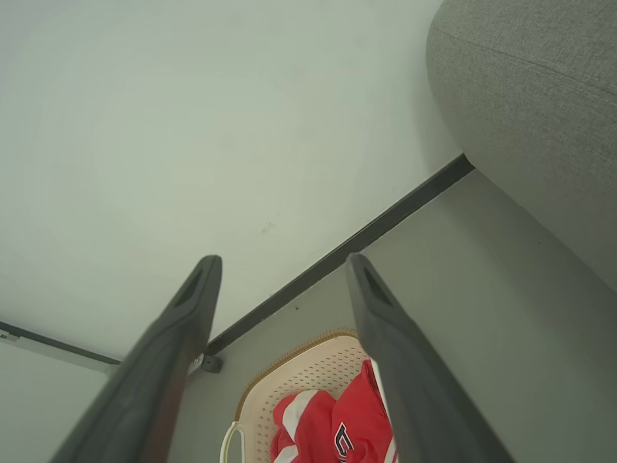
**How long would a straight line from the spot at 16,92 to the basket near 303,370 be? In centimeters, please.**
about 61.4cm

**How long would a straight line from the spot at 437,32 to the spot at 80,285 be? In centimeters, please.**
about 81.3cm

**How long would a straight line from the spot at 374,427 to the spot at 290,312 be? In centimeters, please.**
about 39.9cm

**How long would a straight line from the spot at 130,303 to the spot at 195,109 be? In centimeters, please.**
about 50.9cm

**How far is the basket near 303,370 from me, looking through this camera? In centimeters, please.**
about 52.0cm

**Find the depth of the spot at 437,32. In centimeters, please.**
about 37.8cm

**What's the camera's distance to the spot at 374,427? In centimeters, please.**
about 40.4cm

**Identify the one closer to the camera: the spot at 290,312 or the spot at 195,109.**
the spot at 195,109

